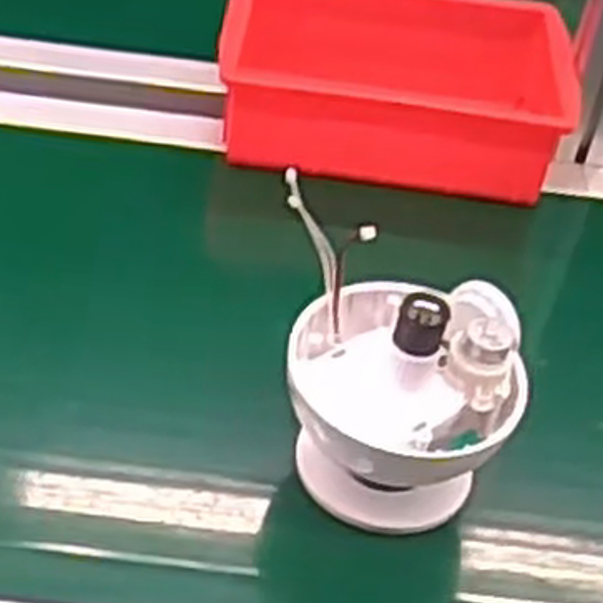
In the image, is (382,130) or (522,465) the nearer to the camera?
(382,130)

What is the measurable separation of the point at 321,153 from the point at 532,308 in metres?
0.24

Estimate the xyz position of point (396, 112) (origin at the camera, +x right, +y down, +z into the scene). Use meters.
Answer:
(0.063, -0.125, 0.821)

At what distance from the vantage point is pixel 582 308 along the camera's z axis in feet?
6.64

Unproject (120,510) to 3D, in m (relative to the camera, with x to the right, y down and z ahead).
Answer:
(-0.092, 0.106, 0.610)

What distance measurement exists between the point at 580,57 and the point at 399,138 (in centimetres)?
14.2

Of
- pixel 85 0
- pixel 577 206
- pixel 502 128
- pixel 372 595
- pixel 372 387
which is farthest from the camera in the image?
pixel 85 0

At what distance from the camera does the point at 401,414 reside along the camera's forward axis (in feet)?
1.92

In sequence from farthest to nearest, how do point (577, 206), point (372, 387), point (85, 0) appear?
point (85, 0) > point (577, 206) > point (372, 387)

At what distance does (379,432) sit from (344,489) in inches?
2.76

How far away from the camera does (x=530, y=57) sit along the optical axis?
922 mm

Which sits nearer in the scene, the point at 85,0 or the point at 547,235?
the point at 547,235

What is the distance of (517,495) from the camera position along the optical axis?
82.69 inches

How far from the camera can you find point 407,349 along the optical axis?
1.931ft

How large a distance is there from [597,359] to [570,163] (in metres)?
1.21

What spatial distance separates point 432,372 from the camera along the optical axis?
59.8cm

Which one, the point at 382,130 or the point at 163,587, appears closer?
the point at 163,587

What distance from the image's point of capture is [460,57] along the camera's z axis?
92.8 cm

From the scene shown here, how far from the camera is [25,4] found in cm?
125.1

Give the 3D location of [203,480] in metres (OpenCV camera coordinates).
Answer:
(-0.051, 0.094, 0.636)

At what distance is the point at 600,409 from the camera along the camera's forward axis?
6.760 ft

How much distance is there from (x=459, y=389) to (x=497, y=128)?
27.3 cm

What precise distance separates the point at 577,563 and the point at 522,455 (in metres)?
1.52
